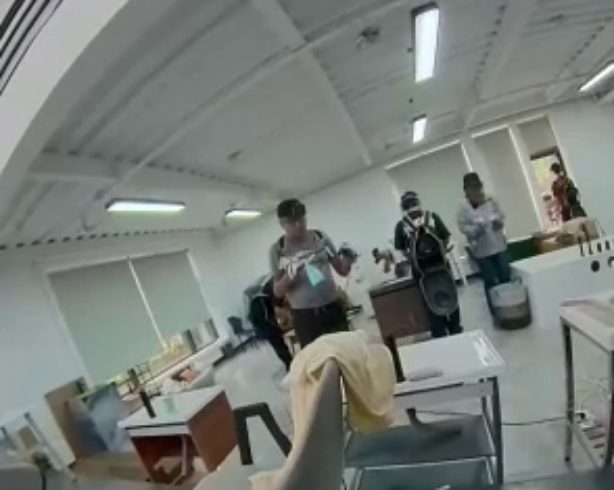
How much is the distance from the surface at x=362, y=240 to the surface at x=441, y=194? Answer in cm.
165.2 cm
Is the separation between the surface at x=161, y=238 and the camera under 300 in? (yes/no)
Yes
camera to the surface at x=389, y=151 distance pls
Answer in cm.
606.6 cm
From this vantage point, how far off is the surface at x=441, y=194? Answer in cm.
591.1 cm
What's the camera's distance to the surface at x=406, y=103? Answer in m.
4.582 m
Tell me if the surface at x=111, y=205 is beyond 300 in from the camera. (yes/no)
No
